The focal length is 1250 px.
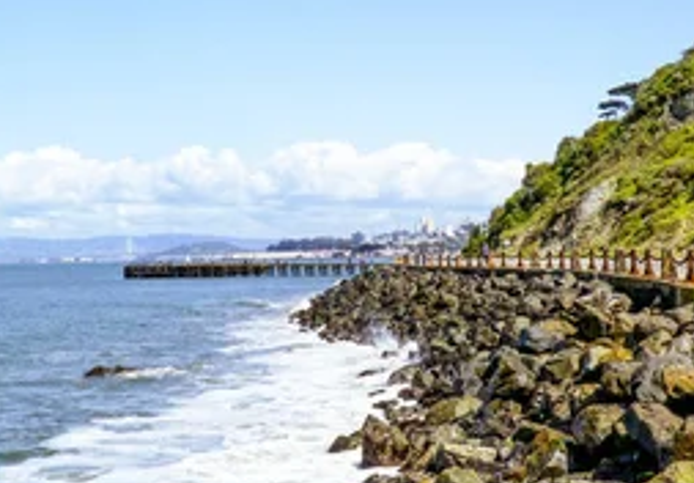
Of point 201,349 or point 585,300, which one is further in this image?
point 201,349

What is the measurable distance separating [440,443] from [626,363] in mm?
3103

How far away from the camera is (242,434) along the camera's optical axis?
25.2 metres

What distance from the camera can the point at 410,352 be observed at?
39204 millimetres

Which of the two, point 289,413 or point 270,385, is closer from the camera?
point 289,413

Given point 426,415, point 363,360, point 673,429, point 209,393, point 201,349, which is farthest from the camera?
point 201,349

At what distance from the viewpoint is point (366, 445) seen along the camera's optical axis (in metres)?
20.4

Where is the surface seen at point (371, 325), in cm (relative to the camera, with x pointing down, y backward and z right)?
(348, -5227, 100)

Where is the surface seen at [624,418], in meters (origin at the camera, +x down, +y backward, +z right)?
(2.18, -15.64, 3.40)

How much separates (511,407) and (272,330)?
3848cm

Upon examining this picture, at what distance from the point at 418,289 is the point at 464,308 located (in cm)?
1378

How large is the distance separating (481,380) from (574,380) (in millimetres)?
3765

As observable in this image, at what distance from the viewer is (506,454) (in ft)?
58.1

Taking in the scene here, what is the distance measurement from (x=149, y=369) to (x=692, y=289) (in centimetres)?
1897

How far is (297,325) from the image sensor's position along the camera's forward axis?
61.6 m

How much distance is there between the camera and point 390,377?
1264 inches

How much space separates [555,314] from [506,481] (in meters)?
15.9

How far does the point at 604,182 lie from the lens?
76814mm

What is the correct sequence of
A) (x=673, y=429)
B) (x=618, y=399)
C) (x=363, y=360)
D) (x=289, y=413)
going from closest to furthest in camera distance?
1. (x=673, y=429)
2. (x=618, y=399)
3. (x=289, y=413)
4. (x=363, y=360)

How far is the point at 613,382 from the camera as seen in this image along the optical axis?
59.4ft

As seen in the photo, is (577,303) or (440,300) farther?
(440,300)

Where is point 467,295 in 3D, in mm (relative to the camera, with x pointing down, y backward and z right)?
(2063, -48576, 4616)

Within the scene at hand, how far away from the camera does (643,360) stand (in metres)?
18.7
